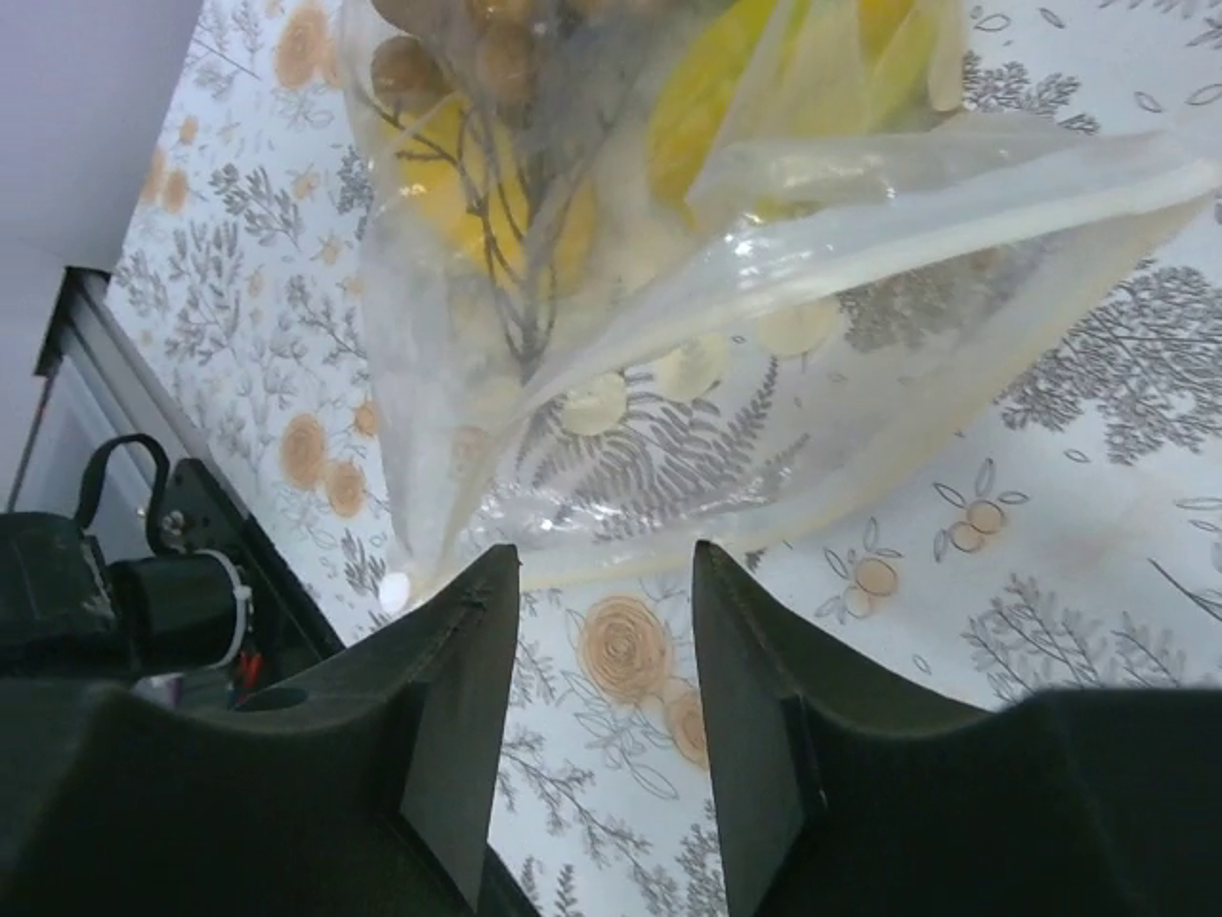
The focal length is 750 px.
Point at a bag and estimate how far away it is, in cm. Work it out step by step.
Pixel: (642, 234)
Edge pixels: (365, 303), (1170, 234)
Size in the image = √((1170 - 365)² + (303 - 234)²) = 808 px
Real size ≈ 30.8 cm
Depth = focal length · real size / size in the image = 750 · 30.8 / 808 = 28.6 cm
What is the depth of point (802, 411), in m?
0.246
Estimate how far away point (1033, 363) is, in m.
0.209
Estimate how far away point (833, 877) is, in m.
0.062
